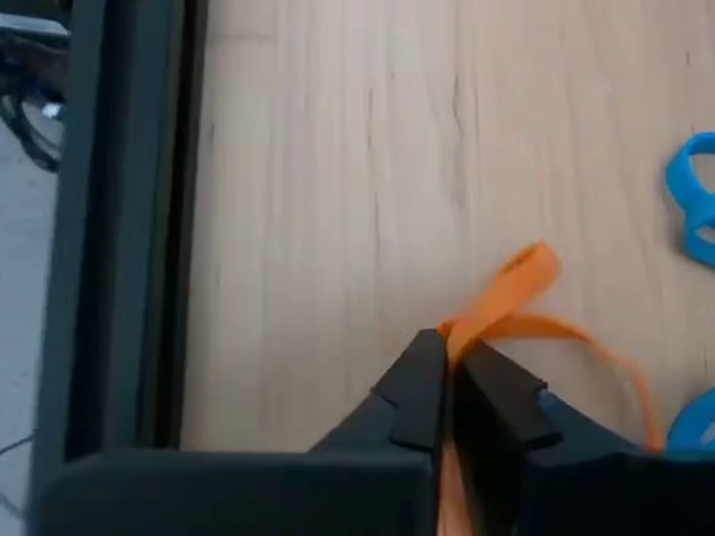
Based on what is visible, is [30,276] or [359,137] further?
[30,276]

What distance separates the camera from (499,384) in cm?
7.6

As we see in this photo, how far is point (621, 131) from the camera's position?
0.111 m

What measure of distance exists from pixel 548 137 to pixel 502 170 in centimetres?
1.4

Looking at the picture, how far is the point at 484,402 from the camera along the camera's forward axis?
0.076 meters

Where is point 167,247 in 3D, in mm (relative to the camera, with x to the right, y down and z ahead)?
(-40, -4, 106)

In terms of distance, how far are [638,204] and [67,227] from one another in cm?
12.2

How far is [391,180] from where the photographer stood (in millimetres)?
112

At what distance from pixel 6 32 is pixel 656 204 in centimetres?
63.8

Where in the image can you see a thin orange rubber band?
[522,298]

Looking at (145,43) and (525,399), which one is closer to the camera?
(525,399)

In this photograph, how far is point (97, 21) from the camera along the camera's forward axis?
0.335 ft

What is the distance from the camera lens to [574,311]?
106mm

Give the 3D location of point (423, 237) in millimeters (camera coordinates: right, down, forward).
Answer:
(15, -7, 110)

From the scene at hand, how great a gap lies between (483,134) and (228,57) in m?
0.064

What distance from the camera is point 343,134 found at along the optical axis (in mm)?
115

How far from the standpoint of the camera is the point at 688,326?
104mm

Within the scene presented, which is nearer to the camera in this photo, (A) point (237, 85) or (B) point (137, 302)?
(B) point (137, 302)
